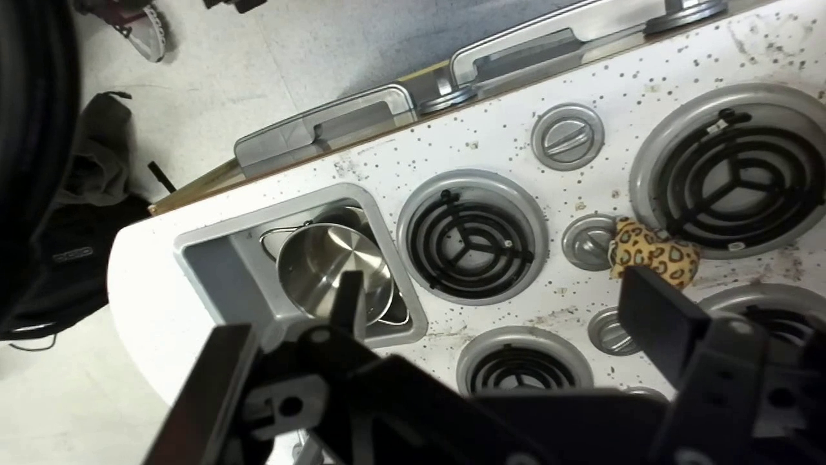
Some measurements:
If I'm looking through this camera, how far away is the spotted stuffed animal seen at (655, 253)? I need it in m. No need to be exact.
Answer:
0.36 metres
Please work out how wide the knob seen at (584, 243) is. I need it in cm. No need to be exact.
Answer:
4 centimetres
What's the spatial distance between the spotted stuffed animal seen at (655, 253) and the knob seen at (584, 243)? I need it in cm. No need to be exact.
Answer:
5 centimetres
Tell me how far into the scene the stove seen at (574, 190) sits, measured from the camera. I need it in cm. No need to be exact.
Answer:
38 centimetres
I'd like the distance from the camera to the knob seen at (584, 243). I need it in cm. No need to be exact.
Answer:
39 centimetres
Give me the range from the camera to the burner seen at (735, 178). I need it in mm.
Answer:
346 millimetres
